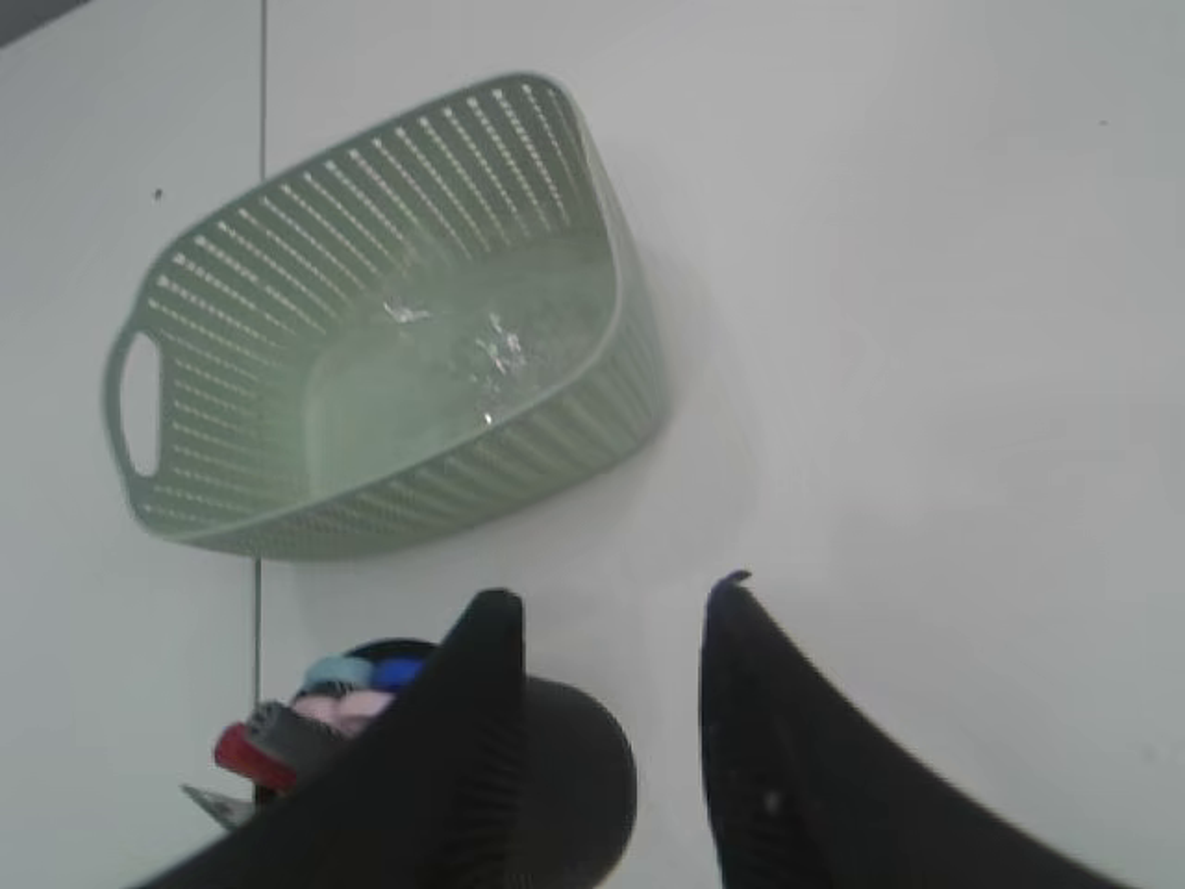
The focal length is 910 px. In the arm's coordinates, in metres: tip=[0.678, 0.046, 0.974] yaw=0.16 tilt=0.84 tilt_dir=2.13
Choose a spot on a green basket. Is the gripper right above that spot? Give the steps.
Green basket: pixel (187, 295)
Spot straight below the gripper: (860, 738)
Offset right in the picture ≈ -0.264 m
Offset up in the picture ≈ 0.186 m
Picture right, in the arm's axes = (cos(yaw), sin(yaw)) = (cos(0.16), sin(0.16)) = (0.987, 0.159)
Picture up, in the arm's axes = (-sin(yaw), cos(yaw)) = (-0.159, 0.987)
Move = offset right × picture right + offset up × picture up = -0.264 × (0.987, 0.159) + 0.186 × (-0.159, 0.987) = (-0.290, 0.142) m
Target = tip + move = (0.678, 0.046) + (-0.290, 0.142) = (0.388, 0.188) m
Length of the move = √((-0.290)² + 0.142²) = 0.323 m
Lined up (within 0.02 m)? 0.323 ≥ 0.02, so no
